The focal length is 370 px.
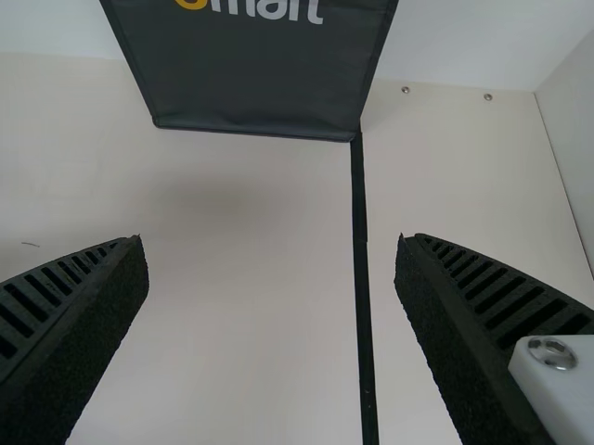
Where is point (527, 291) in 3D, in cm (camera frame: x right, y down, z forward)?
(5.0, 1.5, 7.9)

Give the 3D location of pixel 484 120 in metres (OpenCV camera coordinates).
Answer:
(0.297, -0.163, 0.577)

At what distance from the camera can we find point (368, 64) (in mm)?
416

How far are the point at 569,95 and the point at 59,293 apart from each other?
68.0 centimetres

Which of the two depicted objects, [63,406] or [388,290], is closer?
[63,406]

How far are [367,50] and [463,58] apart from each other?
0.830 feet

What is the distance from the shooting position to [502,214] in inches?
19.89

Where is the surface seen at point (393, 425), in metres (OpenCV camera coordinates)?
(0.102, 0.217, 0.384)

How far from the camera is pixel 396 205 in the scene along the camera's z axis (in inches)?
19.64

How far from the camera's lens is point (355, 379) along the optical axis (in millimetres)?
401

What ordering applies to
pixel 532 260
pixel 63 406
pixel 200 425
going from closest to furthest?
1. pixel 63 406
2. pixel 200 425
3. pixel 532 260

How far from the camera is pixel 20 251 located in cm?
43.8

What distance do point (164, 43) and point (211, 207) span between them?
0.20m

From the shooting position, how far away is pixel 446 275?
91 millimetres

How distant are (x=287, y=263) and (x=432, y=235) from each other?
0.650 ft

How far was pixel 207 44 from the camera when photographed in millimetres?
402

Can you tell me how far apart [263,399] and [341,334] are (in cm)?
11.1

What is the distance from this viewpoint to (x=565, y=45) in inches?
21.01

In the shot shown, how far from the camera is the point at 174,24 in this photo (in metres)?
0.38

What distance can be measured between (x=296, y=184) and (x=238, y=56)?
6.93 inches

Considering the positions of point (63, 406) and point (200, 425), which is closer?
point (63, 406)

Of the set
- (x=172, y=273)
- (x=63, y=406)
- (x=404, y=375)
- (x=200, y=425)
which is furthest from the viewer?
(x=172, y=273)
